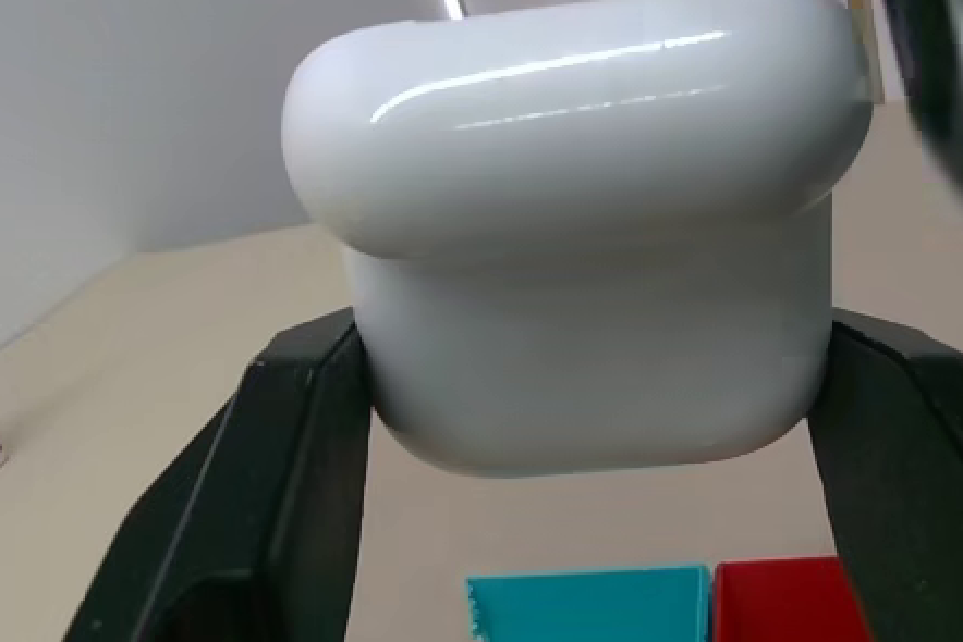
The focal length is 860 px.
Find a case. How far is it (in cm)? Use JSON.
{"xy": [580, 277], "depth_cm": 8.0}
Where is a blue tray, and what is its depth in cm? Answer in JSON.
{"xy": [556, 603], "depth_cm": 24.1}
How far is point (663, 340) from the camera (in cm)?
8.3
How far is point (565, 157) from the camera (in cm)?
6.6
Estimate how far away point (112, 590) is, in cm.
6.1
